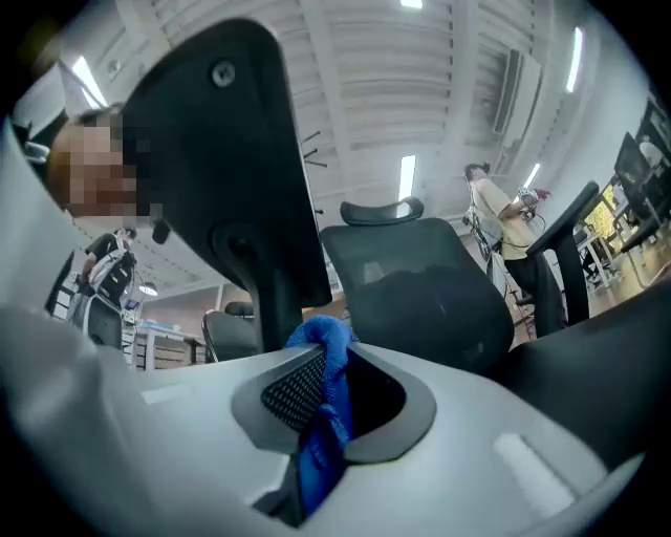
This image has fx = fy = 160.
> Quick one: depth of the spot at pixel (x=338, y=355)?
9.4 centimetres.
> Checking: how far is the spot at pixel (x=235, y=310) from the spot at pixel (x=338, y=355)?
167.5 centimetres.
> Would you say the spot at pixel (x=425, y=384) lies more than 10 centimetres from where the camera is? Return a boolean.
False
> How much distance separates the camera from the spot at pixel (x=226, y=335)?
53.2 centimetres.
